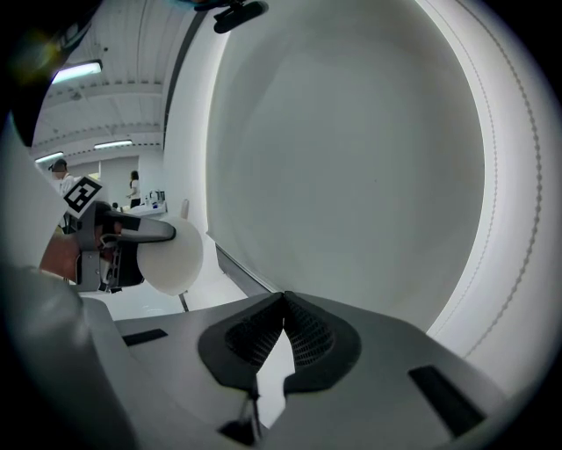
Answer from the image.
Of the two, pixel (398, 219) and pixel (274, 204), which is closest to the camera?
Going with pixel (398, 219).
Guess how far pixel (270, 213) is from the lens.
Approximately 26.0 centimeters.
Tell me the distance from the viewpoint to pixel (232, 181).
The depth is 35.1 centimeters.
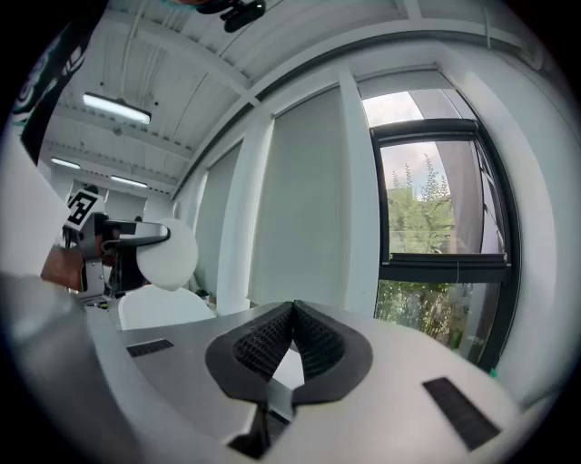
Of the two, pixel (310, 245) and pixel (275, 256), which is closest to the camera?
Going with pixel (310, 245).
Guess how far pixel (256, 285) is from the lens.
Approximately 103.9 centimeters.
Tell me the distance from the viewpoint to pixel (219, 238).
The depth is 162.1 centimeters.
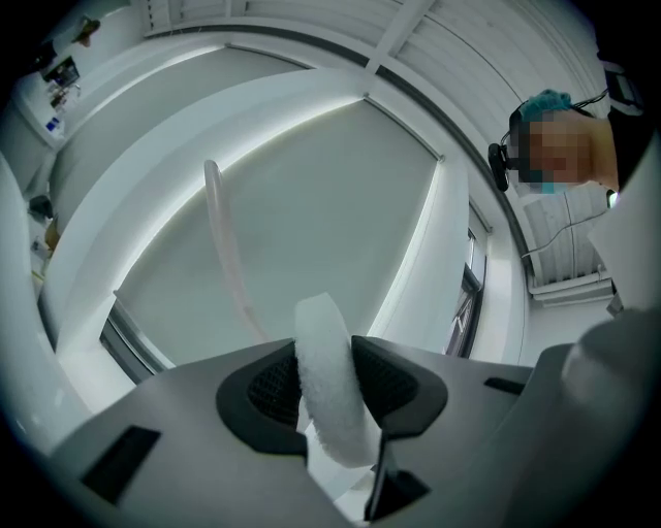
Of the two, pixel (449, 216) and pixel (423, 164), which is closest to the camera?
Going with pixel (449, 216).
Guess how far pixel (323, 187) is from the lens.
Approximately 57.7 centimeters.
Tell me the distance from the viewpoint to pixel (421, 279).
The depth is 53.4 centimeters.
